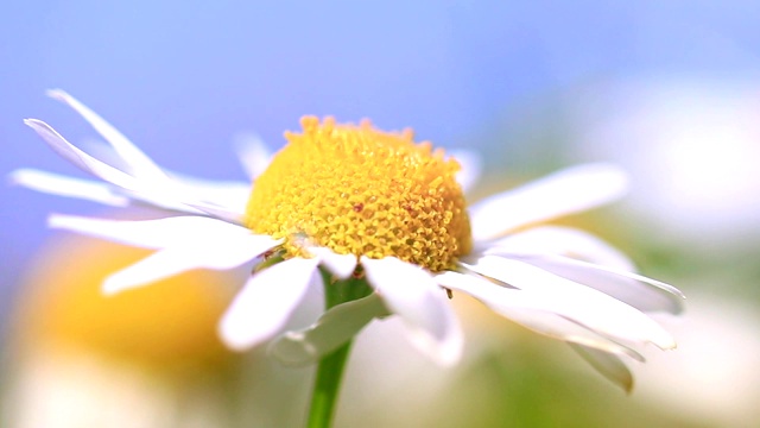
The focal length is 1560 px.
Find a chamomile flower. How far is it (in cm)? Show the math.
Pixel: (373, 243)
Edges: (12, 176), (682, 295)
Size in pixels = √((682 − 12)² + (295 − 176)²) = 680 px
Real size ≈ 2.5 cm
Distance from the camera = focal length × real size ÷ size in pixels = 1560 × 2.5 ÷ 680 = 5.7 cm
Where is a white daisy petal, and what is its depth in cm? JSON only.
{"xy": [163, 231], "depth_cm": 5.6}
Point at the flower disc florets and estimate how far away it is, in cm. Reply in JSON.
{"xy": [361, 195], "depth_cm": 5.9}
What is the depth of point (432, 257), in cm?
5.8
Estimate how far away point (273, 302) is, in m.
0.050
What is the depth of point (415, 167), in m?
0.061
